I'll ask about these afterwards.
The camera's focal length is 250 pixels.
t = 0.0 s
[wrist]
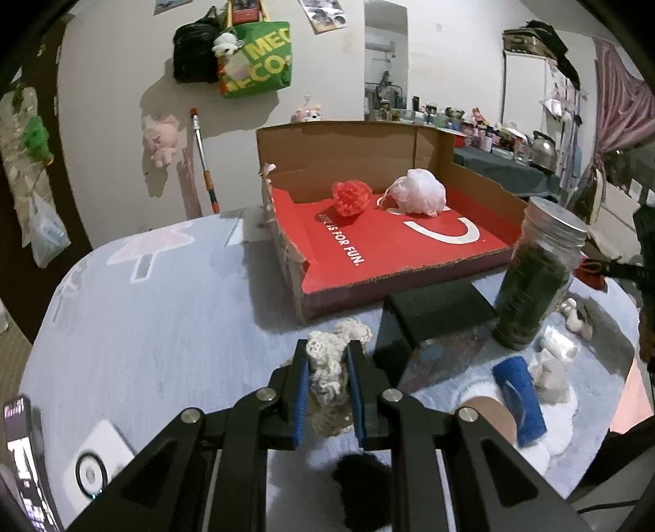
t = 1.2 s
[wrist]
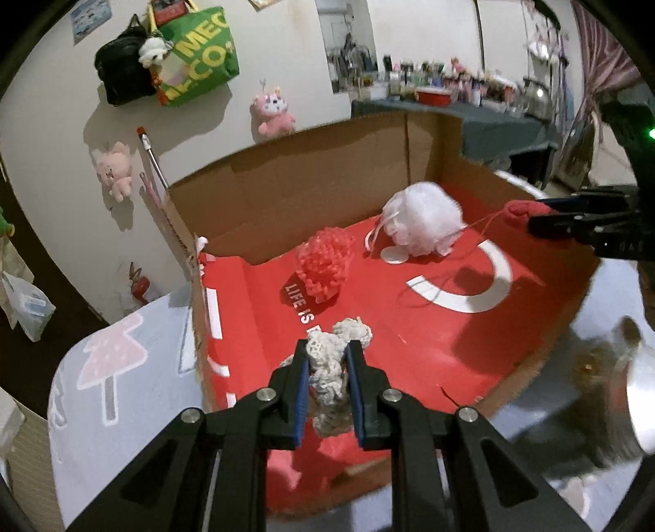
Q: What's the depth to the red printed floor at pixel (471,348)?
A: about 0.184 meters
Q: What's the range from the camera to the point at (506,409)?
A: about 0.144 meters
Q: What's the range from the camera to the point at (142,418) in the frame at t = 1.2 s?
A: about 0.176 meters
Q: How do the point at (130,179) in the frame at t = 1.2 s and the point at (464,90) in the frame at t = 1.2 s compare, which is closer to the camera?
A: the point at (130,179) in the frame at t = 1.2 s
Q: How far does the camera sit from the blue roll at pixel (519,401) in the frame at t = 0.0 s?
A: about 0.130 meters
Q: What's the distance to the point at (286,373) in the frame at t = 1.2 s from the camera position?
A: about 0.094 meters
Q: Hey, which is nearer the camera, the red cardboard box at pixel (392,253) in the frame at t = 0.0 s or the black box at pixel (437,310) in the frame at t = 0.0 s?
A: the black box
